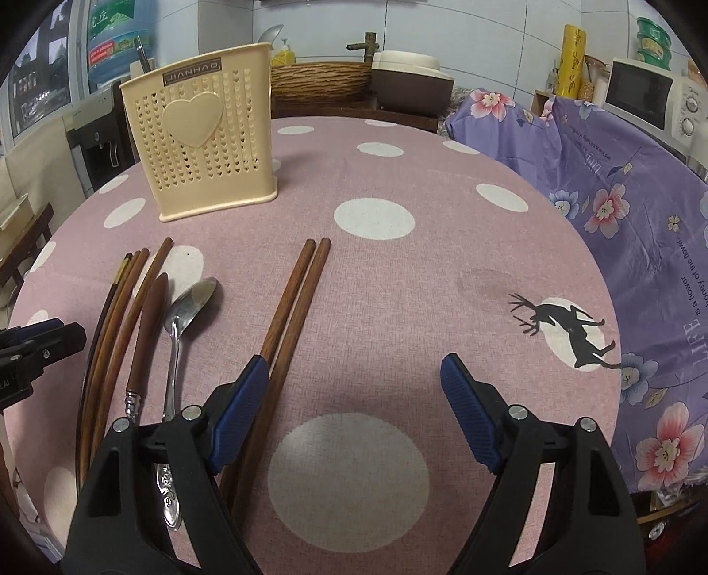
<question>Next: pixel (486, 115) or pixel (283, 231), which is closer to the camera? Use a full sentence.</question>
<answer>Out of pixel (486, 115) and pixel (283, 231), closest to the camera is pixel (283, 231).</answer>
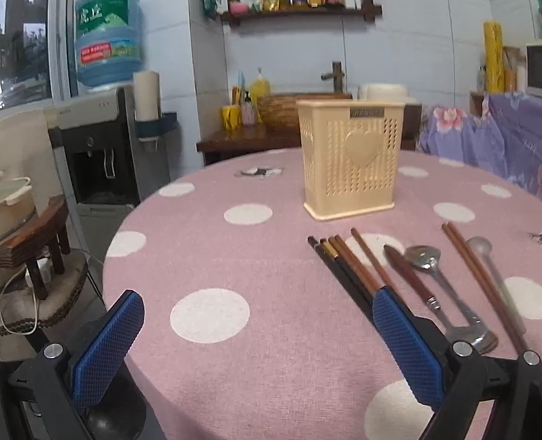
<question>Next: the metal spoon at pixel (441, 283) or the cream utensil holder at pixel (351, 160), which is closer to the camera? Use a full sentence.</question>
<answer>Out of the metal spoon at pixel (441, 283) and the cream utensil holder at pixel (351, 160), closest to the camera is the metal spoon.</answer>
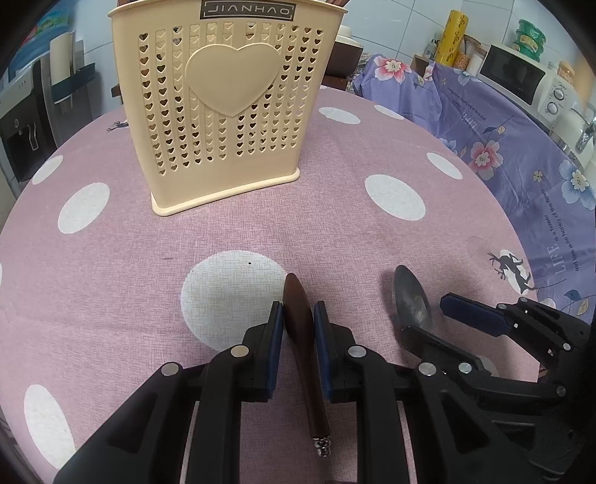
<question>Next: pixel (416, 300) or pixel (178, 90), which is closer to the camera? Use a full sentence.</question>
<answer>Out of pixel (416, 300) and pixel (178, 90), closest to the camera is pixel (178, 90).</answer>
